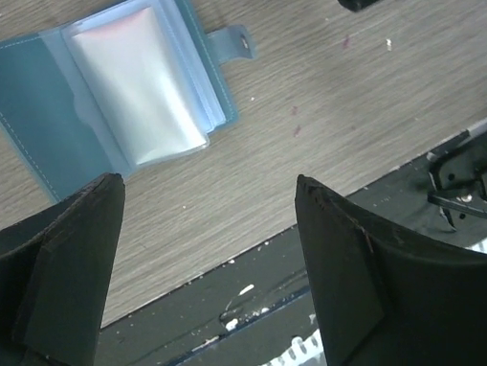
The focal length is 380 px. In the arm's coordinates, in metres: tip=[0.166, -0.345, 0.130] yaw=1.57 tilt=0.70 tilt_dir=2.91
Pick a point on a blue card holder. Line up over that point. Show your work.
Blue card holder: pixel (28, 79)
Spot straight below the gripper: (179, 134)
Gap right in the image ≈ -0.091 m
Gap up in the image ≈ 0.037 m
Image right, in the arm's axes = (cos(yaw), sin(yaw)) = (cos(1.57), sin(1.57)) = (0.001, 1.000)
Image up, in the arm's axes = (-sin(yaw), cos(yaw)) = (-1.000, 0.001)
Move = gap right × image right + gap up × image up = -0.091 × (0.001, 1.000) + 0.037 × (-1.000, 0.001) = (-0.037, -0.091) m
Target = tip + move = (0.166, -0.345) + (-0.037, -0.091) = (0.129, -0.436) m
Distance to move = √((-0.037)² + (-0.091)²) = 0.098 m
Lined up already (within 0.02 m)? 0.098 ≥ 0.02, so no
